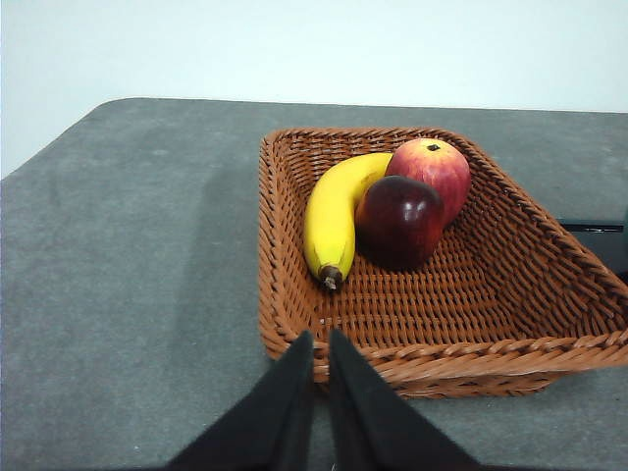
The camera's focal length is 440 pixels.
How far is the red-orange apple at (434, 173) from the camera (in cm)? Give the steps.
True size ≈ 6.9 cm
Opposite edges: (402, 144), (465, 200)
Size in the image = √((465 - 402)² + (200 - 144)²) = 84 px
Distance = focal length · true size / size in the image = 440 · 6.9 / 84 = 36.1 cm
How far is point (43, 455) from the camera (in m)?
0.217
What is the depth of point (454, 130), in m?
0.652
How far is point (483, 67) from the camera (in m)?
0.712
